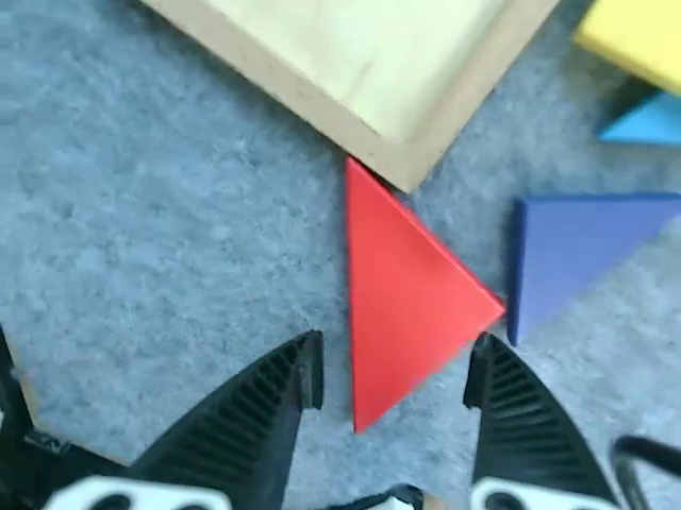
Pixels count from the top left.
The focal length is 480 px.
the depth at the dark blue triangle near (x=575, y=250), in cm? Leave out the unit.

14.9

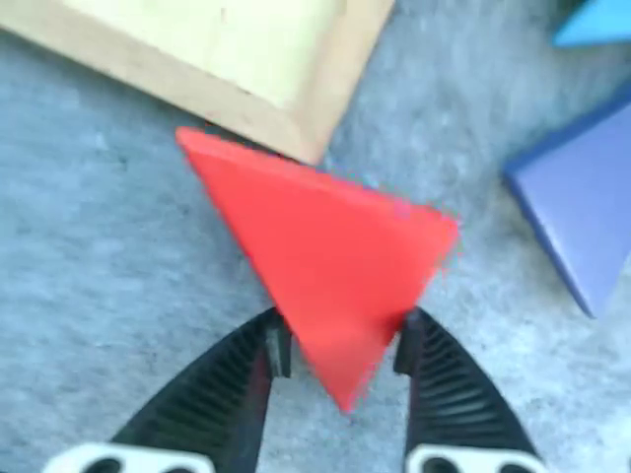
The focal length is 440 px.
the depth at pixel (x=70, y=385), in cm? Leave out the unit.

14.4

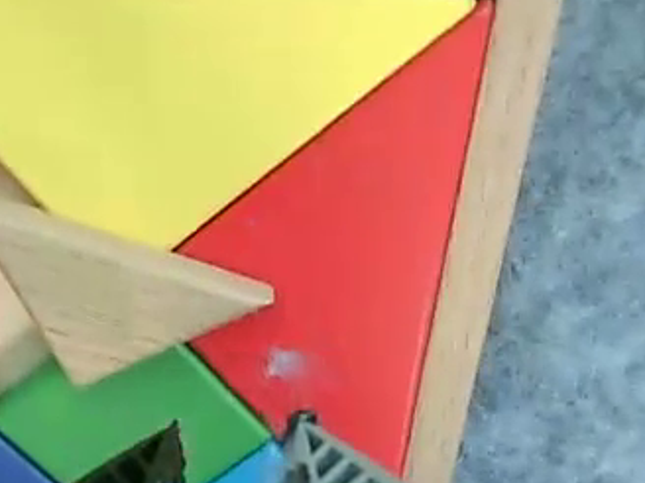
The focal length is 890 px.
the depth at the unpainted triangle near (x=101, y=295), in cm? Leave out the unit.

14.0

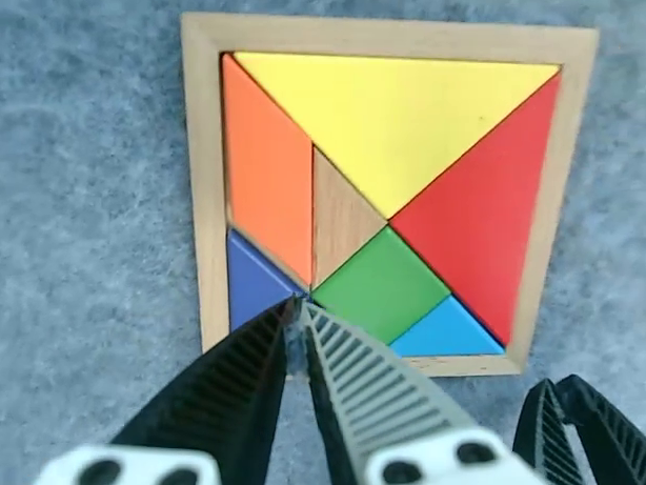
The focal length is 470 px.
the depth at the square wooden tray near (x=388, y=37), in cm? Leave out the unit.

14.1

